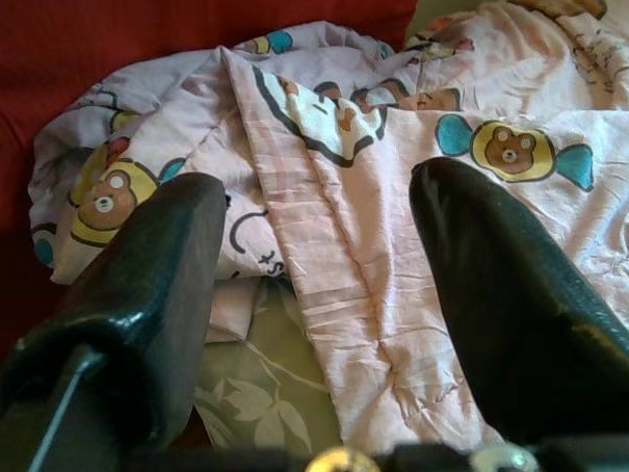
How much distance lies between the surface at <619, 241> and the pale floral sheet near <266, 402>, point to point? 0.243 meters
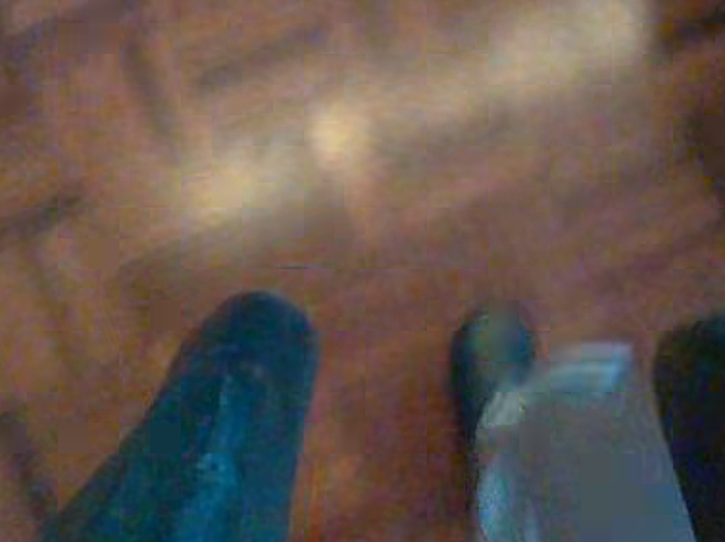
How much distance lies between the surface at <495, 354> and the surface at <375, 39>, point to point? 0.282 meters
